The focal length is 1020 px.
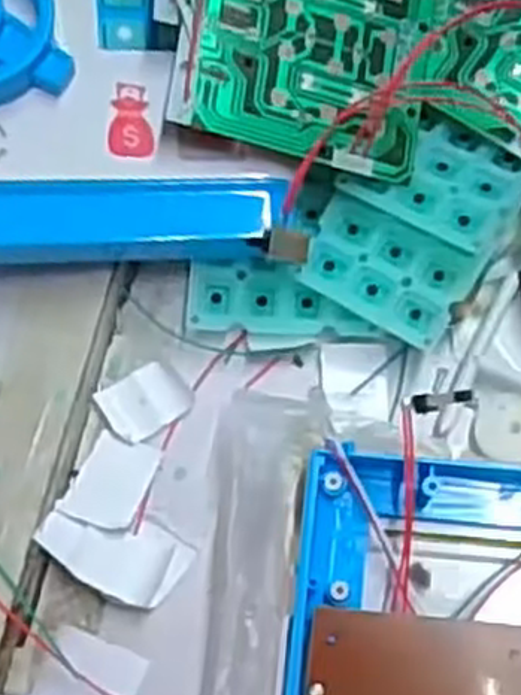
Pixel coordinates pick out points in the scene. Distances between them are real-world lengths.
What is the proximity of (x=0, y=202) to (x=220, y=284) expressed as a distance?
6.8cm

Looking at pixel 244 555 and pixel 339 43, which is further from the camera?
pixel 339 43

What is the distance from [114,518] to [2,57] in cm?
13.5

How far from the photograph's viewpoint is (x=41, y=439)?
1.007ft

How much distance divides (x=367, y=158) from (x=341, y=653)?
0.14 m

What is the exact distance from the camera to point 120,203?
0.31 meters

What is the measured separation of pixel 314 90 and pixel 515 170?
2.58 inches

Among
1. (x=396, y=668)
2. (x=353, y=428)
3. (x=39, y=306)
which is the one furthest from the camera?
(x=39, y=306)

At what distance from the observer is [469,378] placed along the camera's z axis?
1.018 feet

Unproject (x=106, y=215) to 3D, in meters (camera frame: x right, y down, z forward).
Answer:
(-0.046, -0.039, 0.316)

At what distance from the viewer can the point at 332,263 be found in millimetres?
313

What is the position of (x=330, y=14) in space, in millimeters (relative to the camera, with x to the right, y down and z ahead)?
(21, -98, 312)

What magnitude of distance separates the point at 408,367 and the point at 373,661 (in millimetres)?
100

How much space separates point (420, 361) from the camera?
320 mm

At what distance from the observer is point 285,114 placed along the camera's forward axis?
0.992 ft

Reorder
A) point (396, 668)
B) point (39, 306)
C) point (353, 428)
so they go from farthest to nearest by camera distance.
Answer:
point (39, 306) → point (353, 428) → point (396, 668)

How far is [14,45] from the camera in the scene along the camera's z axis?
30.0 cm

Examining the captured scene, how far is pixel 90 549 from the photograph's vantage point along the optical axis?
30.0 centimetres

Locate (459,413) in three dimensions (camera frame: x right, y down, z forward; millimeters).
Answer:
(61, 20, 310)

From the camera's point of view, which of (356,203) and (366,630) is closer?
(366,630)

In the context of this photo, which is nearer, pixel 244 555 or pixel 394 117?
pixel 244 555

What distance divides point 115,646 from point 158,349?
93 millimetres

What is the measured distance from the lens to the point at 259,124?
0.987ft
